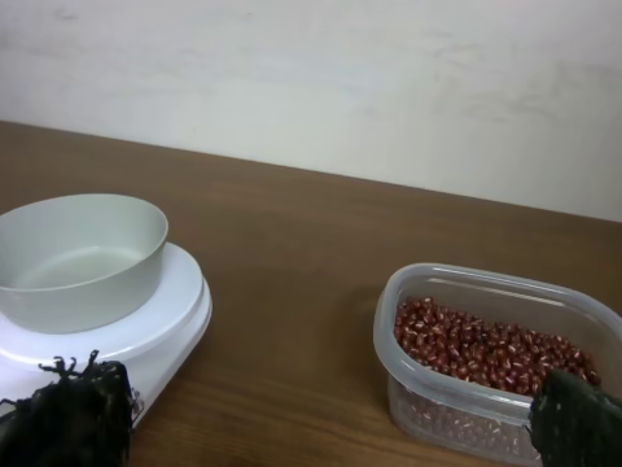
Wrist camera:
Q1. Determine the distance from the scale near (x=167, y=326) to the pale wall near (x=381, y=91).
(a) 41.7 centimetres
(b) 29.8 centimetres
A1. (a) 41.7 centimetres

Q2. Depth reading at the scale near (x=167, y=326)?
(a) 15.3 centimetres
(b) 29.2 centimetres
(c) 8.1 centimetres
A2. (b) 29.2 centimetres

Q3. Tell me the distance between point (x=534, y=31) and point (x=22, y=238).
(a) 38.7 centimetres
(b) 56.0 centimetres
(c) 26.7 centimetres
(d) 18.5 centimetres
A3. (b) 56.0 centimetres

Q4. Distance of point (x=456, y=171) relative to point (x=274, y=423)?
(a) 15.9 centimetres
(b) 26.5 centimetres
(c) 73.4 centimetres
(d) 44.1 centimetres
A4. (d) 44.1 centimetres

Q5. Distance of point (x=442, y=428) relative to point (x=65, y=118)?
(a) 136.5 centimetres
(b) 72.4 centimetres
(c) 257.4 centimetres
(d) 485.3 centimetres
A5. (b) 72.4 centimetres

